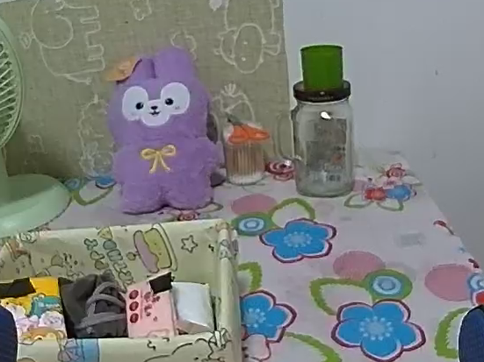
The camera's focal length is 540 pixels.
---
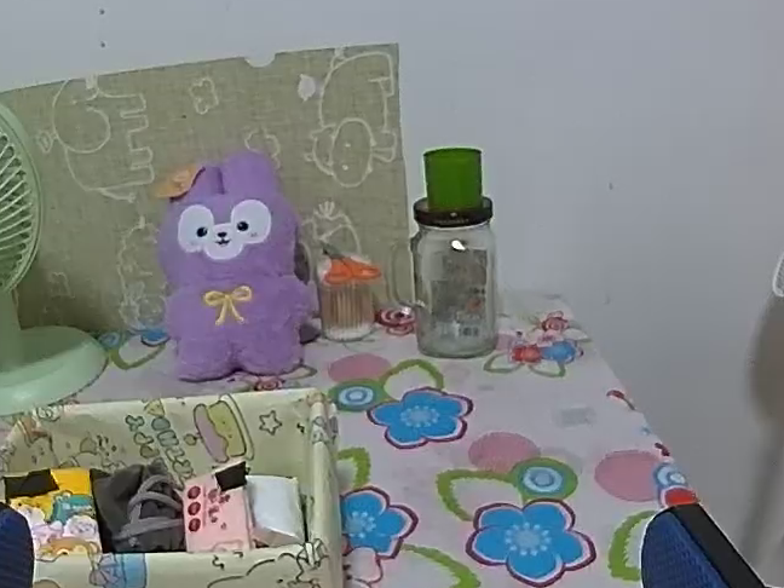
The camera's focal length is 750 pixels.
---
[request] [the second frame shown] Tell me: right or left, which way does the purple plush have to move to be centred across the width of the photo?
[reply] Right.
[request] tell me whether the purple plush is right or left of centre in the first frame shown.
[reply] Left.
